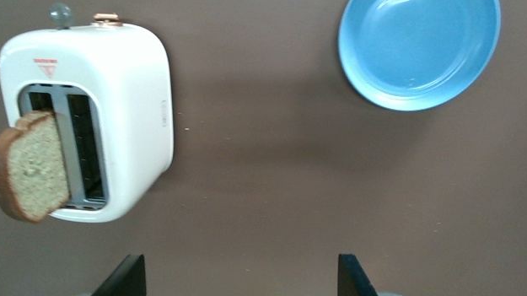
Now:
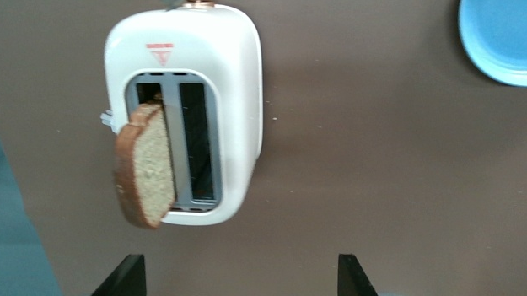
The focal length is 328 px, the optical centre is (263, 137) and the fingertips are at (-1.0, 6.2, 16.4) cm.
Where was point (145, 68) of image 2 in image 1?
[34, 80]
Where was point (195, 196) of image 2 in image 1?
[88, 195]
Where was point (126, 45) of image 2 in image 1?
[16, 59]
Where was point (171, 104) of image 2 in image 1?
[61, 112]
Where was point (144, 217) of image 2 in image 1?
[21, 210]
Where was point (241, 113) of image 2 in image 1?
[123, 123]
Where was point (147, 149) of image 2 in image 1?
[29, 150]
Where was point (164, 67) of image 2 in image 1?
[51, 79]
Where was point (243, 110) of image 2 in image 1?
[127, 120]
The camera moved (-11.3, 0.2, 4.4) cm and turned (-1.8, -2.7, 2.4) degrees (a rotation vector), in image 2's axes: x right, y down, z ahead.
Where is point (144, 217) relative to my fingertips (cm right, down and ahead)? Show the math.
In image 1: (21, 210)
Lens distortion: small
With the camera's turn undone = (21, 210) rotated by (1.8, 2.7, -2.4) degrees = (48, 206)
Parallax in x = 48 - 144 = -96 px
Pixels from centre = 48 - 263 = -215 px
Depth = (focal length × move right - pixels from centre × move ahead) / parallax = (328 × (-11.3) - (-215) × 4.4) / (-96) = (-3706.4 - (-946)) / (-96) = -2760.4 / (-96) = 28.8 cm
Right of the camera = (x - centre x) × depth / focal length = (144 - 263) × 28.8 / 328 = -10.4 cm
Down from the camera = (y - centre y) × depth / focal length = (217 - 137) × 28.8 / 328 = 7.0 cm
Offset = (right, down, depth) - fingertips = (-10.4, 7.0, 28.8) - (-1.0, 6.2, 16.4) = (-9.4, 0.8, 12.4) cm
Between the fingers? no
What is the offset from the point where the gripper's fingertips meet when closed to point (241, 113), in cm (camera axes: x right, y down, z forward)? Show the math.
In image 1: (123, 123)
Lens distortion: small
With the camera's turn undone = (123, 123) rotated by (1.8, 2.7, -2.4) degrees = (140, 118)
Parallax in x = 140 - 241 = -101 px
Pixels from centre = 140 - 263 = -123 px
Depth = (focal length × move right - pixels from centre × move ahead) / parallax = (328 × (-11.3) - (-123) × 4.4) / (-101) = (-3706.4 - (-541.2)) / (-101) = -3165.2 / (-101) = 31.3 cm
Right of the camera = (x - centre x) × depth / focal length = (241 - 263) × 31.3 / 328 = -2.1 cm
Down from the camera = (y - centre y) × depth / focal length = (113 - 137) × 31.3 / 328 = -2.3 cm
Offset = (right, down, depth) - fingertips = (-2.1, -2.3, 31.3) - (-1.0, 6.2, 16.4) = (-1.1, -8.5, 14.9) cm
Between the fingers? no
